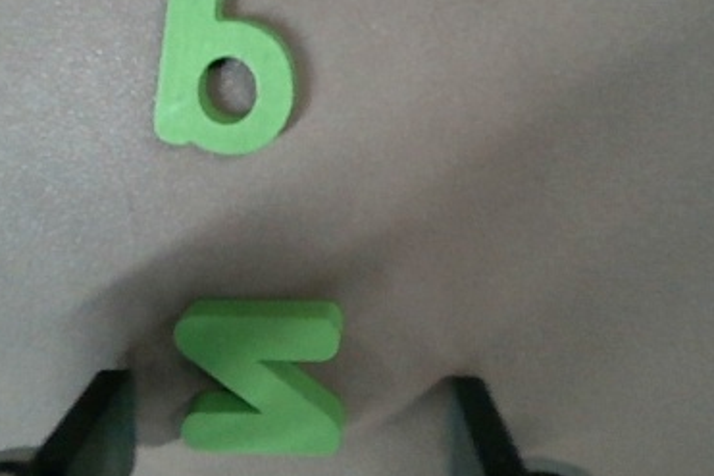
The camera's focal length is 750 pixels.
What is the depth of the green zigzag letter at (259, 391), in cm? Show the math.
True span ~ 3.1 cm
Endpoints: (259, 301), (259, 453)
Span in the image = 453 - 301 = 152 px
Depth = focal length * true span / span in the image = 750 * 3.1 / 152 = 15.3 cm
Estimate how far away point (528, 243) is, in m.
0.142
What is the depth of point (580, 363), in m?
0.147
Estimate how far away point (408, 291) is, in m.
0.146
